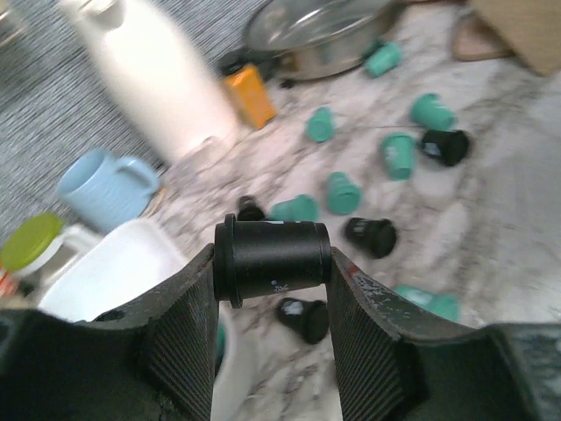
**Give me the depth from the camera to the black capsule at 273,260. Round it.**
5 inches

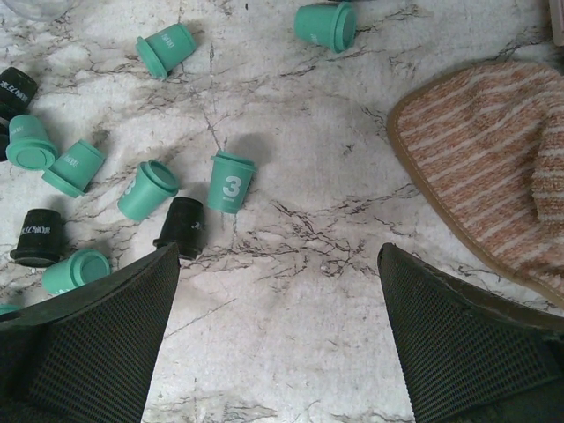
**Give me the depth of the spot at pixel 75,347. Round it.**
3 inches

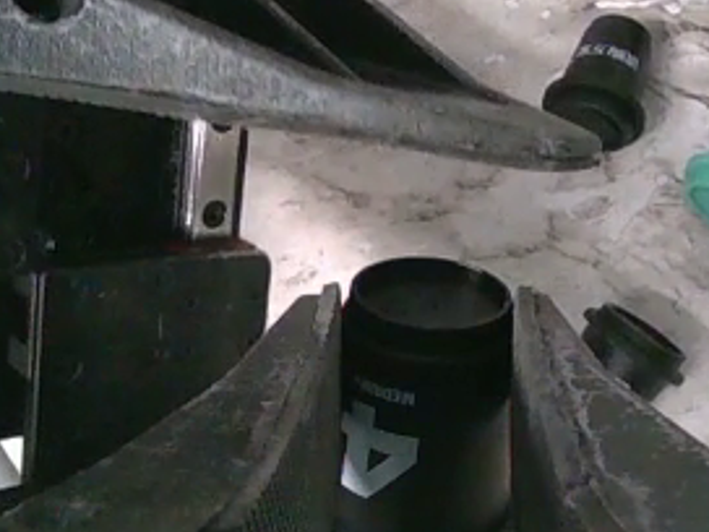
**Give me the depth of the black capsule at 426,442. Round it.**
6 inches

